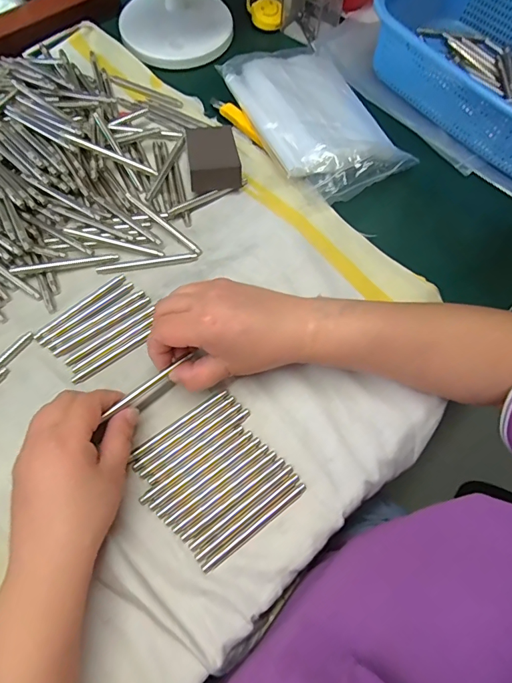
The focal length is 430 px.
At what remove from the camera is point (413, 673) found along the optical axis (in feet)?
0.711

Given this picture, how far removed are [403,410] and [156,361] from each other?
0.674 ft

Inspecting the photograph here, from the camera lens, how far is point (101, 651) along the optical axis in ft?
0.942

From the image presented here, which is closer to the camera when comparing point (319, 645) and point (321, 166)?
point (319, 645)

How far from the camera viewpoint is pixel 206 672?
285mm

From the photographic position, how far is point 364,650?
236mm

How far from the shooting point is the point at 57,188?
0.417 m

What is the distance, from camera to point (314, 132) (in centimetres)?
43.4

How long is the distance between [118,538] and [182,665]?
0.091 metres

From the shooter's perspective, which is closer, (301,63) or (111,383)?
(111,383)

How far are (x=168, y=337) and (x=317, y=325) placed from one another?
10.8 centimetres

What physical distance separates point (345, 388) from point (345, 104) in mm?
317

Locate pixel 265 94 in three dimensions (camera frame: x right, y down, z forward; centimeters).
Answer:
(1.0, -26.2, 45.8)

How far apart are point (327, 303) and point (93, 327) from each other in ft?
0.680

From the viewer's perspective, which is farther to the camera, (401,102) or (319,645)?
(401,102)

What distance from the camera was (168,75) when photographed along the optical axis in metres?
0.515

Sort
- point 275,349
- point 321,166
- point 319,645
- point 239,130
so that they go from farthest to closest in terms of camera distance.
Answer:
point 239,130, point 321,166, point 275,349, point 319,645

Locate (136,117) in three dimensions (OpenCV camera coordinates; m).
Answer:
(-0.133, -0.249, 0.480)

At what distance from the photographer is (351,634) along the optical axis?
0.247 meters

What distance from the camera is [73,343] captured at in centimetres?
37.5

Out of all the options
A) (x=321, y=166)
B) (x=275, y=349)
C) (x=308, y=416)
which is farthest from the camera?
(x=321, y=166)

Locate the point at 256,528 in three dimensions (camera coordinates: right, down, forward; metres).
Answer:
(0.000, 0.139, 0.320)

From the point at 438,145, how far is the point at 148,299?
35.9 centimetres
